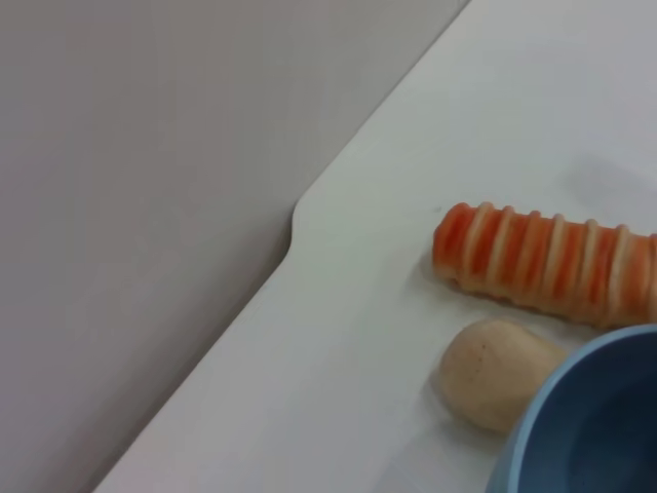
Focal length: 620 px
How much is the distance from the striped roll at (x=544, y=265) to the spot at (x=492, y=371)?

roughly 3.3 inches

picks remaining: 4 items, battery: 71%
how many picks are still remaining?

4 items

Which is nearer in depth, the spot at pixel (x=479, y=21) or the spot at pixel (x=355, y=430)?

the spot at pixel (x=355, y=430)

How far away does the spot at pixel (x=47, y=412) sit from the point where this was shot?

roughly 13.0 inches

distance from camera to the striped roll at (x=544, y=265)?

roughly 14.1 inches

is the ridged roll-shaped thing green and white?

No, its stripes are orange-red and pale cream.

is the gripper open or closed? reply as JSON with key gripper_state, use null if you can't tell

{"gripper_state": null}

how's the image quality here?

A bit soft, with dull lighting

